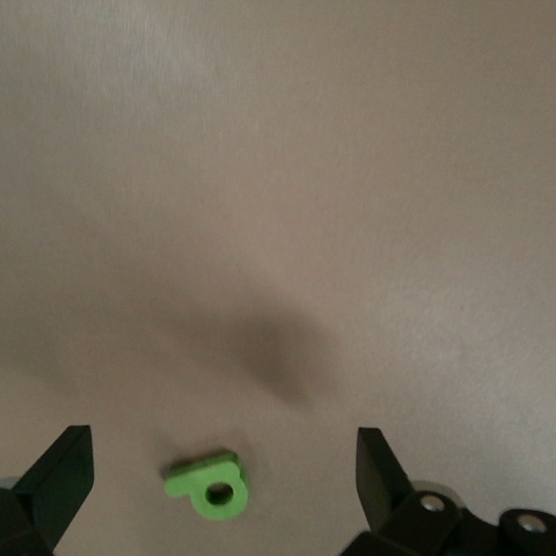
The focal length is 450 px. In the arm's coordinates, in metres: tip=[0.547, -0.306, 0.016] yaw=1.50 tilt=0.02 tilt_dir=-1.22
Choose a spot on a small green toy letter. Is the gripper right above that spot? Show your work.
Small green toy letter: pixel (214, 481)
Spot straight below the gripper: (229, 425)
Error right in the image ~ -0.007 m
Error up in the image ~ -0.021 m
Image right, in the arm's axes = (cos(yaw), sin(yaw)) = (cos(1.50), sin(1.50)) = (0.071, 0.997)
Image up, in the arm's axes = (-sin(yaw), cos(yaw)) = (-0.997, 0.071)
Move = error right * image right + error up * image up = -0.007 * (0.071, 0.997) + (-0.021) * (-0.997, 0.071) = (0.020, -0.008) m
Target = tip + move = (0.547, -0.306) + (0.020, -0.008) = (0.567, -0.314) m
Distance to move = sqrt(0.020**2 + (-0.008)**2) = 0.022 m
Lined up (within 0.02 m)? 0.022 >= 0.02, so no
